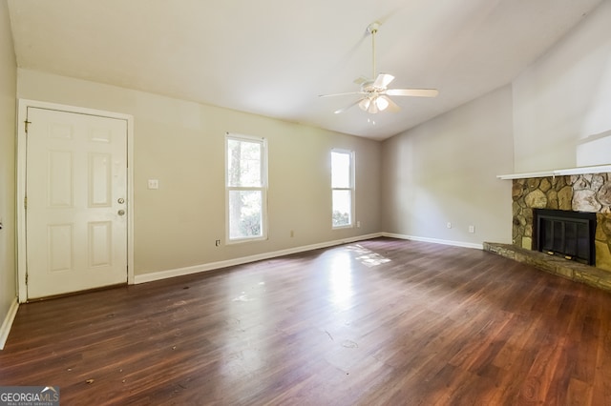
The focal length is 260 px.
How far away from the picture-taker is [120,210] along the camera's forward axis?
323 centimetres

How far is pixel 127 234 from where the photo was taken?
328 cm

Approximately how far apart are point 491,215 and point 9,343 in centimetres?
653

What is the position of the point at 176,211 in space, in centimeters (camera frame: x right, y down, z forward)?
(-179, 11, 365)

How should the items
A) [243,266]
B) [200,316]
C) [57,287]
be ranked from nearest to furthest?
[200,316]
[57,287]
[243,266]

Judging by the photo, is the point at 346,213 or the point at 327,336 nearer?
the point at 327,336

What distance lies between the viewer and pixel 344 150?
602 centimetres

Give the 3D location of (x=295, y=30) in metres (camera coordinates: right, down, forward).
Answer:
(-0.10, -1.73, 2.62)

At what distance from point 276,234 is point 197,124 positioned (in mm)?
2220

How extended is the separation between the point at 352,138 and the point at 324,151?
105cm

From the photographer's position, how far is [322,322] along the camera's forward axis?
89.5 inches

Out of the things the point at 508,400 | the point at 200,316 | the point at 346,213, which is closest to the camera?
the point at 508,400

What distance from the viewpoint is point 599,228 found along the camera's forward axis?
3.41m

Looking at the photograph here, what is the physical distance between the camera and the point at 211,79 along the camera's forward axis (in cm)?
328

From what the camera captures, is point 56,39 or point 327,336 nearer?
point 327,336

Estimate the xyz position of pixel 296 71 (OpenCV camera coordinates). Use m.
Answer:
(-0.11, -1.65, 3.28)

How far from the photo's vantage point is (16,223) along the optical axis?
264 centimetres

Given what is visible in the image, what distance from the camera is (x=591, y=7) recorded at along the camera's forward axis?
3137mm

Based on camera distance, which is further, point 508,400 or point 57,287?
point 57,287

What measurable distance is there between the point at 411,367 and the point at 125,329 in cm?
223

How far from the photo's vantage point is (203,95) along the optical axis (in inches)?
143

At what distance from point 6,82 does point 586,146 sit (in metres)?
6.34

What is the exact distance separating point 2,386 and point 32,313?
4.27ft
